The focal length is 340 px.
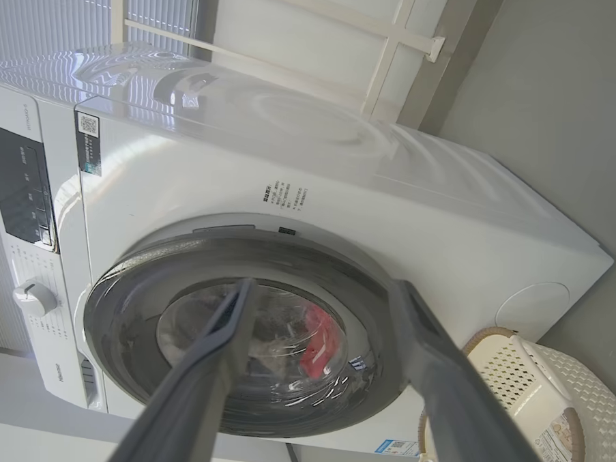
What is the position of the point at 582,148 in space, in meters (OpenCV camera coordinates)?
(0.436, -0.131, 0.513)

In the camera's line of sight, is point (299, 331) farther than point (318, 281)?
Yes

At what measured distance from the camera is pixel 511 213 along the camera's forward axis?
0.412m

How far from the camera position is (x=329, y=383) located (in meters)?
0.543

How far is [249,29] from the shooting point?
87.3 centimetres

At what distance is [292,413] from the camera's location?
56.8 centimetres

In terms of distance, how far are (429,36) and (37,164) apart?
0.968m

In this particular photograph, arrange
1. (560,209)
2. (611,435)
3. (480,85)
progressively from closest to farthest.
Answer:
(611,435) < (560,209) < (480,85)

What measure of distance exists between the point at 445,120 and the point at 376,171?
65.9cm

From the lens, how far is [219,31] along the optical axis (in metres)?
0.873

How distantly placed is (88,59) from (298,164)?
332mm

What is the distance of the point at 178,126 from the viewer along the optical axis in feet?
1.111

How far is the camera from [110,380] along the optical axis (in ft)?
1.756

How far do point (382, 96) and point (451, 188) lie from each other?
674mm

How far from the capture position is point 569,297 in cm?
42.9

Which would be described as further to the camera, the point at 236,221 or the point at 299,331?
the point at 299,331

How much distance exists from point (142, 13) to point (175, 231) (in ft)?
2.541

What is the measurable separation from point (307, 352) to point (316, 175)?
0.343 meters

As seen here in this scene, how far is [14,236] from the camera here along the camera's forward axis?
0.420m

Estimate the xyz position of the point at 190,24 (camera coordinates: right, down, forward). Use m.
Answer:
(-0.303, -0.533, 0.864)

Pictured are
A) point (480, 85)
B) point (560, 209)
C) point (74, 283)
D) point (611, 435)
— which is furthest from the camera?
point (480, 85)

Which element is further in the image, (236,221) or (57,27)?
(57,27)

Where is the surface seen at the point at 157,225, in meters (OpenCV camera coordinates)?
(-0.171, -0.006, 0.383)
